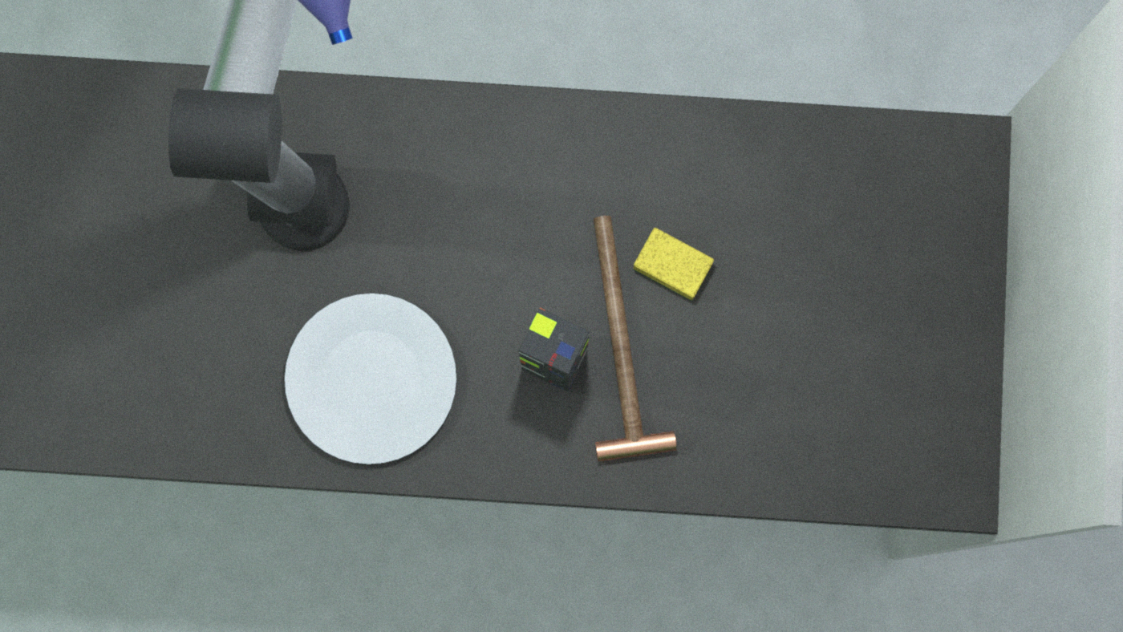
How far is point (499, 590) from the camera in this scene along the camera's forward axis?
3.726m

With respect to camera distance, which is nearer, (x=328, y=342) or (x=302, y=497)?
(x=328, y=342)

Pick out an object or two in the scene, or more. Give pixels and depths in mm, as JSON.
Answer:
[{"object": "plate", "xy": [370, 378], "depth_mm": 2830}, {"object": "sponge", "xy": [673, 264], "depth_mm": 2821}]

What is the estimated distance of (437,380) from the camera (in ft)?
9.258

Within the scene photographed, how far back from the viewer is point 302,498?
375.1 cm

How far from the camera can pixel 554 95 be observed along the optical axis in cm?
289.4

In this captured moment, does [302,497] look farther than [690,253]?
Yes

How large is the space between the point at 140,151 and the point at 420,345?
49.2cm

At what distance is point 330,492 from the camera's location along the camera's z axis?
12.310 feet

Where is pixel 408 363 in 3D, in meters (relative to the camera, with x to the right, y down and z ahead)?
(-0.215, 0.067, 2.833)

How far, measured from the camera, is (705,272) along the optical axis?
281.9cm

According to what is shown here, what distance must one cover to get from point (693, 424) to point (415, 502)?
1.049 m

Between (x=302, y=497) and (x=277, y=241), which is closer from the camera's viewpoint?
(x=277, y=241)

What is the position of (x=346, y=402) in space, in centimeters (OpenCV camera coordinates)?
(-30.2, 12.1, 282.5)

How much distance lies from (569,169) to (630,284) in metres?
0.188

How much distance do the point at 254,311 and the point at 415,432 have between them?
288mm

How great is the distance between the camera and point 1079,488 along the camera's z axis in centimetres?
237.3

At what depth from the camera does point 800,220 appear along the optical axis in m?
2.867
